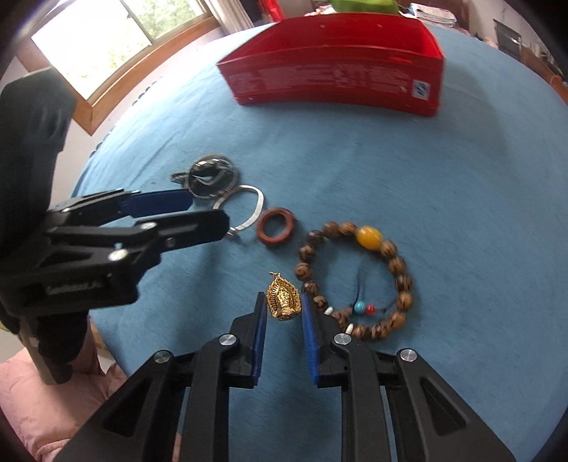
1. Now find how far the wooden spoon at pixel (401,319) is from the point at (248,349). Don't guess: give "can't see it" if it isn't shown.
can't see it
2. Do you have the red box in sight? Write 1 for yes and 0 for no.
1
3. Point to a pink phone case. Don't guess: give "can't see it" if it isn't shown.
can't see it
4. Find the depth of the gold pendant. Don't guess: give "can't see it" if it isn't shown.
Approximately 4.8 in.
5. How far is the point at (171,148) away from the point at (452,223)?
Approximately 12.8 in.
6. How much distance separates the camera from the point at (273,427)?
Approximately 4.2 in.
